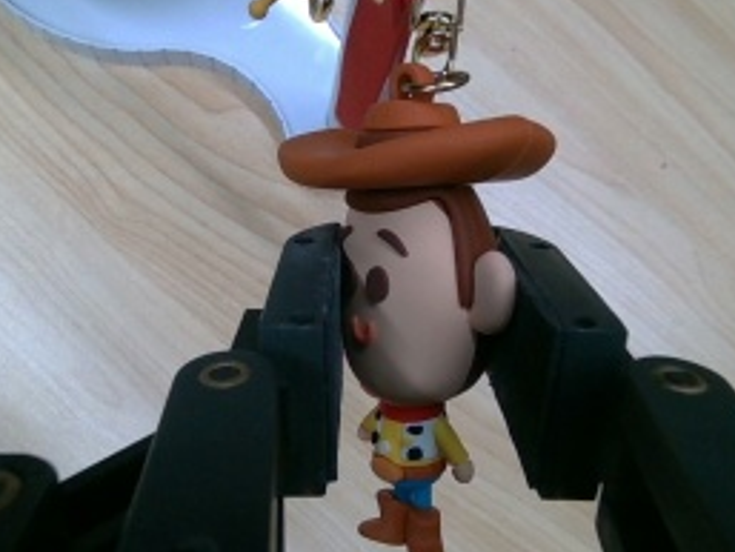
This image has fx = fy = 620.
From the viewpoint of this photo, pixel (361, 404) is 11 inches away.
In this image, the depth of pixel (604, 187) is roughly 12 inches.
Pixel (313, 38) is at a depth of 11 inches.
The cowboy keychain near (416, 330) appears at a camera distance of 4 inches.
Pixel (704, 336) sits 12 inches from the camera.
From the camera, pixel (547, 44) is more distant than pixel (441, 444) by 8 inches.
The estimated depth of pixel (241, 92) from the camera is 11 inches.
